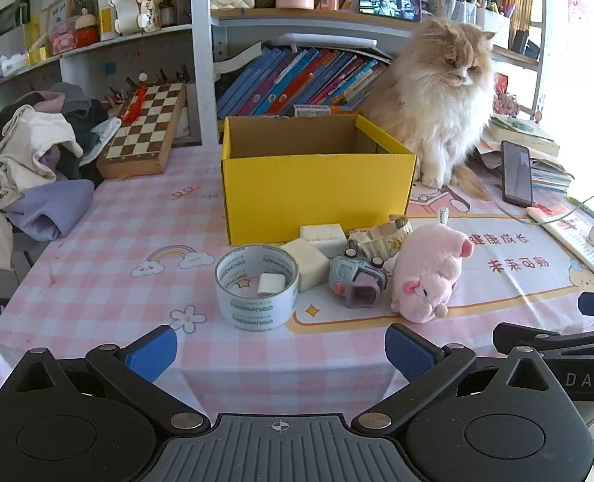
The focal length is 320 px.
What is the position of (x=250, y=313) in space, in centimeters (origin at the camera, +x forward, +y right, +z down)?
(27.8, -4.1, 6.4)

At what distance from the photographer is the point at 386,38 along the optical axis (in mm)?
732

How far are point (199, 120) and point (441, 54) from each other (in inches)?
23.10

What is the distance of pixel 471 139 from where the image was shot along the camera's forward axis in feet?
1.688

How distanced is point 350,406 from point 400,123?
1.472ft

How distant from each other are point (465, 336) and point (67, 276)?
1.562 ft

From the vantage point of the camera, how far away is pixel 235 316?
28.6 centimetres

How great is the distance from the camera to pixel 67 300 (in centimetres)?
30.3

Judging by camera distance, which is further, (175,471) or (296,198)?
(296,198)

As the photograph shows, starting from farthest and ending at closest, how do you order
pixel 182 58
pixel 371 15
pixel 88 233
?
pixel 182 58 > pixel 371 15 > pixel 88 233

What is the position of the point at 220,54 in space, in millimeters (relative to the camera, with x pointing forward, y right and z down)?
(823, -223, -562)

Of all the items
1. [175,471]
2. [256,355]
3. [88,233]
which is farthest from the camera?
[88,233]

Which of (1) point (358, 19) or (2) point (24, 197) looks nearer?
(2) point (24, 197)

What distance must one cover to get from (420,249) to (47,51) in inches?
39.66

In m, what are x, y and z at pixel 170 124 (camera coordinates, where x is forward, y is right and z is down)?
(0.613, -0.266, -0.252)

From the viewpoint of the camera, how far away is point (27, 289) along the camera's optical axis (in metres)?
0.307

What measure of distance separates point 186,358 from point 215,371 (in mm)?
31

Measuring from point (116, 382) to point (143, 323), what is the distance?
0.253 metres

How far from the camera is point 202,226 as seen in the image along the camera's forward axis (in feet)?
1.426

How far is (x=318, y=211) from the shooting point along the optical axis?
39.4 cm

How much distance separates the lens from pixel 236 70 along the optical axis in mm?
713

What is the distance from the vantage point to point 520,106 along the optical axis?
74.6cm

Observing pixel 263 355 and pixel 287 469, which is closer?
pixel 287 469
